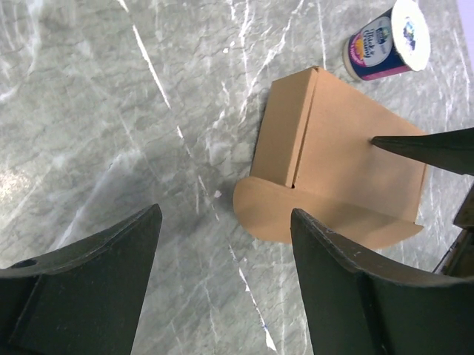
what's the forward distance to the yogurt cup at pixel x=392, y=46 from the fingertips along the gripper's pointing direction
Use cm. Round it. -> 20 cm
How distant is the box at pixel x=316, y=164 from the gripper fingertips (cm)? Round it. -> 10 cm
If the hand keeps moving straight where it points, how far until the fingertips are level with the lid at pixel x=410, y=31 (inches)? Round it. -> 9 in
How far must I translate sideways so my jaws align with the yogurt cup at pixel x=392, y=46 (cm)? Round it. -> right by 15 cm
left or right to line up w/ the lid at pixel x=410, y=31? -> right
